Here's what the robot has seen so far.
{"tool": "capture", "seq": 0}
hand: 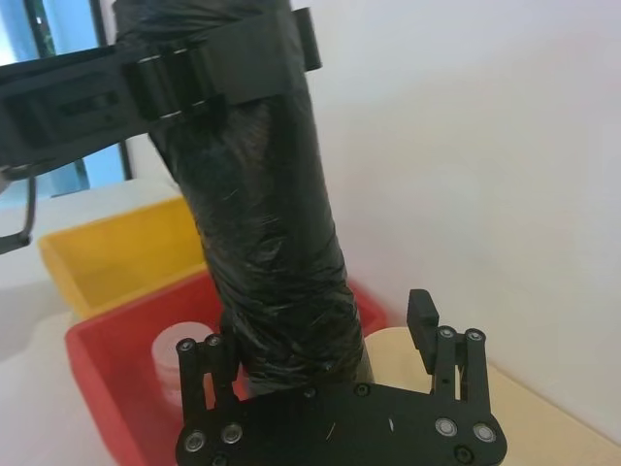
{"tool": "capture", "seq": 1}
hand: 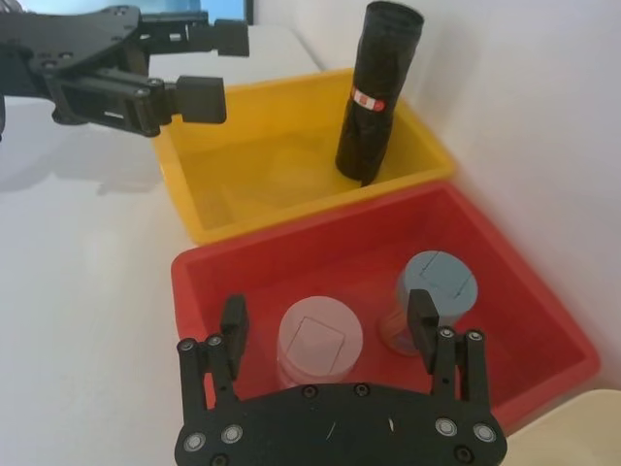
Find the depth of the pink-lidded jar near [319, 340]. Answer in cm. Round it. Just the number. 22
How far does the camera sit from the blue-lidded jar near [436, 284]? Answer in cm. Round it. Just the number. 25
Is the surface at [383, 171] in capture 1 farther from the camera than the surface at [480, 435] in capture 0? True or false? True.
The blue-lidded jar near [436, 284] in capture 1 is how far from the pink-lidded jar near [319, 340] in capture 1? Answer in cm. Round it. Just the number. 9
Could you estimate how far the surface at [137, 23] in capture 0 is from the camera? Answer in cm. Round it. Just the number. 11
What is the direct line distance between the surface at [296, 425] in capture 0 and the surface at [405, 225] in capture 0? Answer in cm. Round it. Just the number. 26
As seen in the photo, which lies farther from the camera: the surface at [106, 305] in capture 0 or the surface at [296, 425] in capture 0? surface at [106, 305] in capture 0
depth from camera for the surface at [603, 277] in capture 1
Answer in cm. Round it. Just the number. 25
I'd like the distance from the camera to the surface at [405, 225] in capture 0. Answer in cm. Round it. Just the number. 35
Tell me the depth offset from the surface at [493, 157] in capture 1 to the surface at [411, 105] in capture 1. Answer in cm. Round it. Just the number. 8
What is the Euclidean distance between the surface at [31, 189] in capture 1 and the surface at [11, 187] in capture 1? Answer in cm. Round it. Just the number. 2
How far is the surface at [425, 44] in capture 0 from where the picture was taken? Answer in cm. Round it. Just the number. 28
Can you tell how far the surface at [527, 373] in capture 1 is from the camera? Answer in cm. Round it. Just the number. 29
